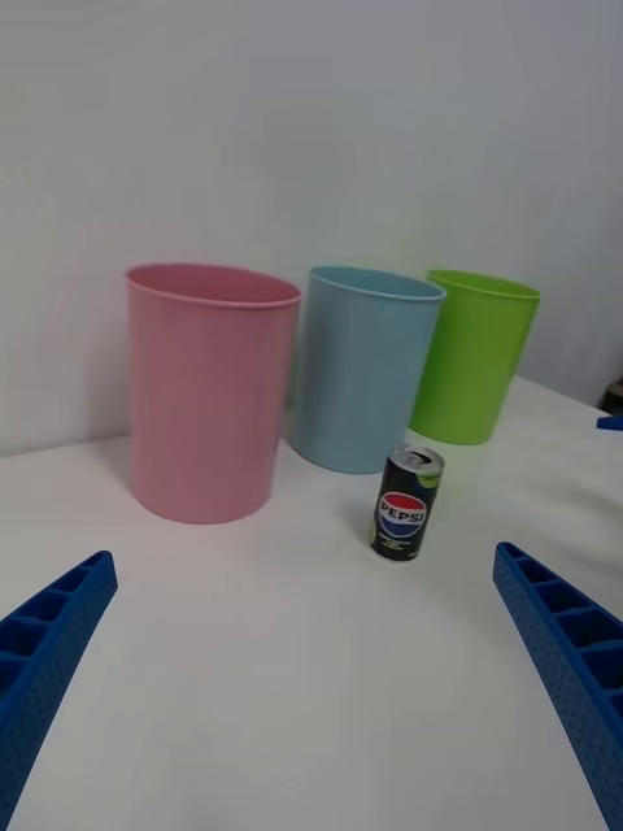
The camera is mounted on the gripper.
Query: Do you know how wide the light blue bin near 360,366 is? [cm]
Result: 14.4 cm.
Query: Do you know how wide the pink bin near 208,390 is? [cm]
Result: 13.5 cm.
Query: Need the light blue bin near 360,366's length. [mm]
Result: 265 mm.
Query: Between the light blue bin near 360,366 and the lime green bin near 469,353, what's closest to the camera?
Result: The light blue bin.
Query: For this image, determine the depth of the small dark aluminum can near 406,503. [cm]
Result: 44.7 cm.
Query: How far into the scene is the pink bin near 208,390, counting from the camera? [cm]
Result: 41.4 cm.
